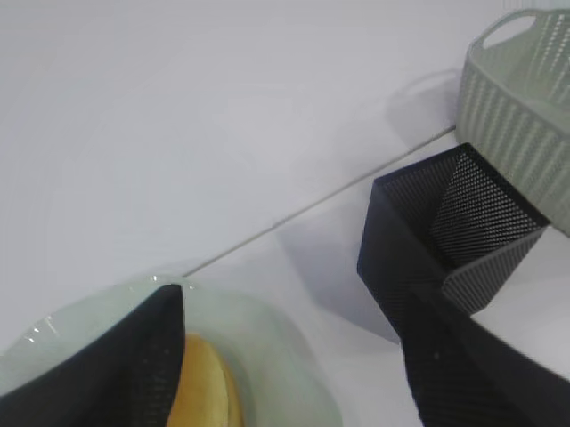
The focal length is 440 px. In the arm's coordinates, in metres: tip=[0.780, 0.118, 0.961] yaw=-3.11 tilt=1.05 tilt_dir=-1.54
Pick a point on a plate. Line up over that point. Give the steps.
Plate: pixel (294, 374)
Going straight down, the gripper lands: below the picture
Gap right in the picture ≈ 0.001 m
Gap up in the picture ≈ 0.033 m
Picture right, in the arm's axes = (cos(yaw), sin(yaw)) = (cos(-3.11), sin(-3.11)) = (-1.000, -0.032)
Picture up, in the arm's axes = (-sin(yaw), cos(yaw)) = (0.032, -1.000)
Move = gap right * picture right + gap up * picture up = 0.001 * (-1.000, -0.032) + 0.033 * (0.032, -1.000) = (0.000, -0.033) m
New position = tip + move = (0.780, 0.118) + (0.000, -0.033) = (0.780, 0.085) m
Distance to move = sqrt(0.000^2 + (-0.033)^2) = 0.033 m
Already lined up (within 0.02 m)? 0.033 >= 0.02, so no
